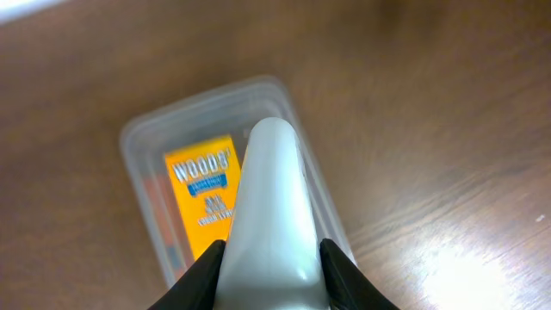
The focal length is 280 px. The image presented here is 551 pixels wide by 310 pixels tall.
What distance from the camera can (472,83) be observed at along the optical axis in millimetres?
351

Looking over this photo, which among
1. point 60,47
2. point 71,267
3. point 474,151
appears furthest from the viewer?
point 474,151

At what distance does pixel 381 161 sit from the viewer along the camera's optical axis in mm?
330

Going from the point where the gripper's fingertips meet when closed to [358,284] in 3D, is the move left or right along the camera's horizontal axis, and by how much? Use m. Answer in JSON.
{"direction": "right", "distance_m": 0.020}

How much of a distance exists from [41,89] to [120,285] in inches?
9.11

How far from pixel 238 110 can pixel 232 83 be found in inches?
1.32

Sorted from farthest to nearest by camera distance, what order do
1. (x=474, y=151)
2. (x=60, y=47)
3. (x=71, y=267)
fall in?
(x=474, y=151)
(x=60, y=47)
(x=71, y=267)

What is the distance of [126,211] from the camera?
30.0cm

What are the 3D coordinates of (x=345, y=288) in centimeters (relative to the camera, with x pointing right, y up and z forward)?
(1.6, -3.0, 6.3)

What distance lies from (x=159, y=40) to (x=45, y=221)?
23.3cm

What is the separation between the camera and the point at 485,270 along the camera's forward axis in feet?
1.069

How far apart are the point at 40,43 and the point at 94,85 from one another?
7.8 centimetres

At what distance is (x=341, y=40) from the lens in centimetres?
34.3

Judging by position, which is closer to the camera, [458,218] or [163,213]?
[163,213]

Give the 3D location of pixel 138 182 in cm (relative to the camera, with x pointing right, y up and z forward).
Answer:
(-15.1, -2.9, 30.5)

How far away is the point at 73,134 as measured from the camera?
12.01 inches

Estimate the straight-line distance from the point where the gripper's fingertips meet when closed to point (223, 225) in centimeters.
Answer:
13.5

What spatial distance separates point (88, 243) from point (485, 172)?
0.463 meters

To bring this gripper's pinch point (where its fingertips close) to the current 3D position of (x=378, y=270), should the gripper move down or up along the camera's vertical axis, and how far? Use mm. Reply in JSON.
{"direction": "down", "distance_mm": 97}

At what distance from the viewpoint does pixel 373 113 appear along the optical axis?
0.336m

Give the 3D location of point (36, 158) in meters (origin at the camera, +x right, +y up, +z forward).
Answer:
(-0.259, -0.003, 0.299)

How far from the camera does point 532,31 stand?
0.368 m

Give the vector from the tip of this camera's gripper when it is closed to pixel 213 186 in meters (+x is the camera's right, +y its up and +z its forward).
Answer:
(-0.049, 0.009, 0.130)

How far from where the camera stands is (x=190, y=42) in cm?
32.8

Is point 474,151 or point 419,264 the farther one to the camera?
point 474,151

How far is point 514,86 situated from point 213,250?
0.440 m

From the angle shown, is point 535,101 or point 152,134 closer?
point 152,134
